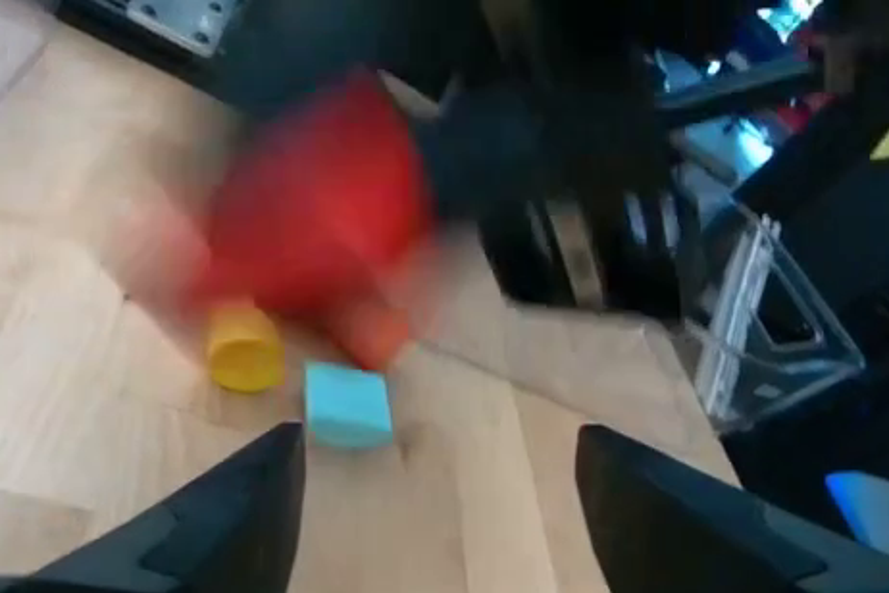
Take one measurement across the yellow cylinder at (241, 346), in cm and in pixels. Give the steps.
Actual size ≈ 2.9 cm
Edge pixels: (204, 346), (283, 346)
Size in pixels = 283 - 204 = 79 px
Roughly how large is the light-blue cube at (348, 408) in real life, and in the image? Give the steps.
Actual size ≈ 3.3 cm
Edge pixels: (348, 368), (348, 449)
Size in pixels = 449 - 368 = 81 px
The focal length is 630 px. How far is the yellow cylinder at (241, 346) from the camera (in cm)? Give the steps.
Distance from the camera = focal length × actual size / size in pixels = 630 × 2.9 / 79 = 23.1 cm
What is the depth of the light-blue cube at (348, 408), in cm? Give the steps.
Distance from the camera = focal length × actual size / size in pixels = 630 × 3.3 / 81 = 25.7 cm
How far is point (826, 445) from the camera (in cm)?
68.6
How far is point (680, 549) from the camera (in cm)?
7.5
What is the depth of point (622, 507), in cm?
9.0
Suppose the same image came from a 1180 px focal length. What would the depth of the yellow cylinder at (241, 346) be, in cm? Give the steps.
Distance from the camera = focal length × actual size / size in pixels = 1180 × 2.9 / 79 = 43.3 cm
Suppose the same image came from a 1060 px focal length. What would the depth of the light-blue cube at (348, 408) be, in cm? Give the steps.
Distance from the camera = focal length × actual size / size in pixels = 1060 × 3.3 / 81 = 43.2 cm
